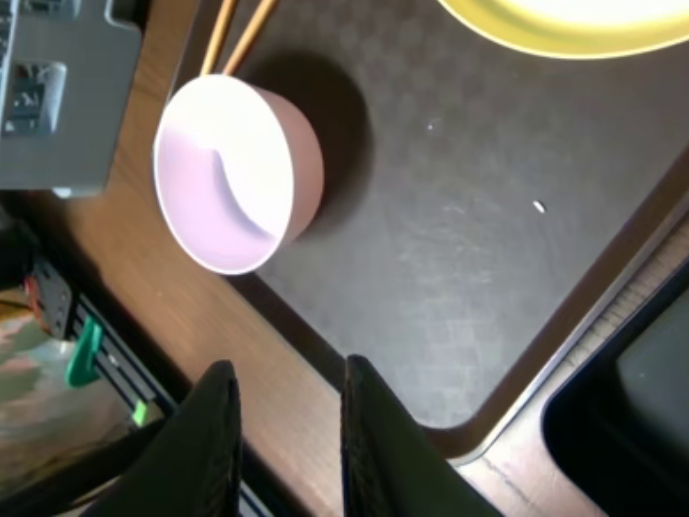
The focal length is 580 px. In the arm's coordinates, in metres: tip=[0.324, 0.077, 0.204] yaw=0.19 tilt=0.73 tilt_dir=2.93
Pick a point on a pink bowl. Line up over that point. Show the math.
Pink bowl: pixel (238, 156)
Spot straight below the gripper: (585, 214)
Gap right in the image ≈ -0.217 m
Gap up in the image ≈ 0.011 m
Image right, in the arm's axes = (cos(yaw), sin(yaw)) = (cos(0.19), sin(0.19)) = (0.982, 0.189)
Image up, in the arm's axes = (-sin(yaw), cos(yaw)) = (-0.189, 0.982)
Move = gap right · image right + gap up · image up = -0.217 · (0.982, 0.189) + 0.011 · (-0.189, 0.982) = (-0.215, -0.030) m
Goal = tip + move = (0.324, 0.077) + (-0.215, -0.030) = (0.109, 0.047) m
Length of the move = √((-0.215)² + (-0.030)²) = 0.217 m
Lined up already (within 0.02 m)? 0.217 ≥ 0.02, so no
